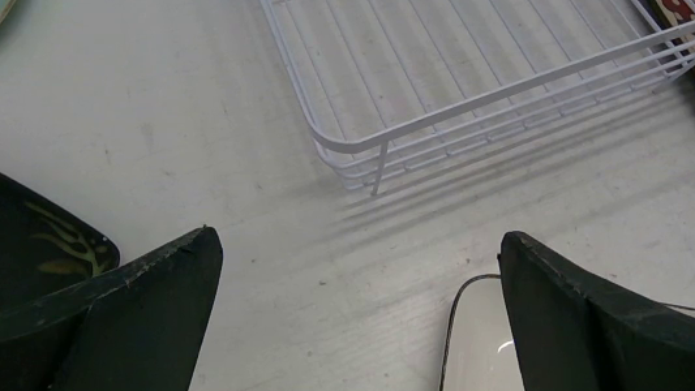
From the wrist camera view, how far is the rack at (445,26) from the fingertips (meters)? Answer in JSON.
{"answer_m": 0.308}
